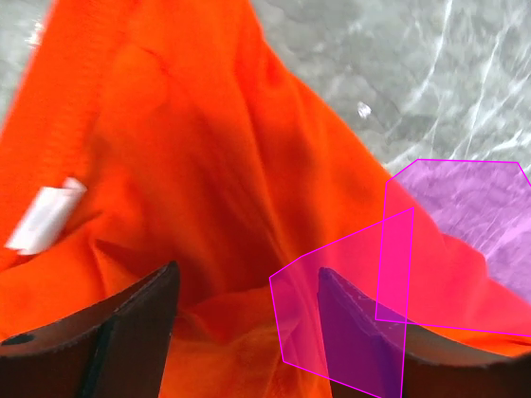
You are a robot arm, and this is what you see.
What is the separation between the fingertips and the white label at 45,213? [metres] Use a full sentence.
The white label at 45,213 is located 0.078 metres from the end effector's fingertips.
